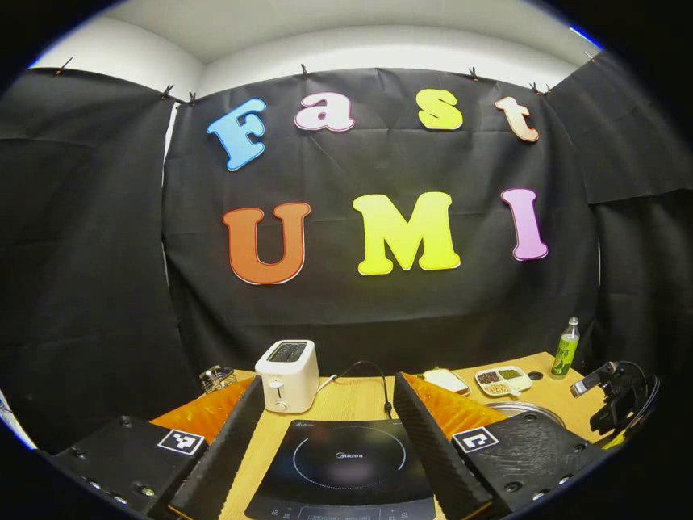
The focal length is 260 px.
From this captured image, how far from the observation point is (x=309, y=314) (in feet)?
2.661

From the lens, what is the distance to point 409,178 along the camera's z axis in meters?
0.810

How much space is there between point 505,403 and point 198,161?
1.273m

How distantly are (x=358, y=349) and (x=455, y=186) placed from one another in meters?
0.712

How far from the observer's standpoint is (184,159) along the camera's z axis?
0.787 m

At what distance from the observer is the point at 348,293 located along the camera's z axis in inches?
32.02

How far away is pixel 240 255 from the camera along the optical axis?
0.806 m

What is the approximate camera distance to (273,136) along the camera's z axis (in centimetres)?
79.6

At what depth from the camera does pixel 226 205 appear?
2.634ft

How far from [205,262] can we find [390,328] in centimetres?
67.7

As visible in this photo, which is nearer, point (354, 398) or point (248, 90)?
point (354, 398)

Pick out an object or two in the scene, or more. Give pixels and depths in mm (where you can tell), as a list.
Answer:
- cooktop (344, 470)
- white toaster (286, 375): 500 mm

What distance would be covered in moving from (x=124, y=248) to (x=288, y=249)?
0.562 metres

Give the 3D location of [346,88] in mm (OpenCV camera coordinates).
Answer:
(10, -754, 791)

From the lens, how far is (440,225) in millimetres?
813

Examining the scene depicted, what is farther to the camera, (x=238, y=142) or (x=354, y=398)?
(x=238, y=142)

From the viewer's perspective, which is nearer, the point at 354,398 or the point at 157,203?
the point at 354,398

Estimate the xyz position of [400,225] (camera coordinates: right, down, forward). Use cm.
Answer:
(17.5, -12.6, 81.3)
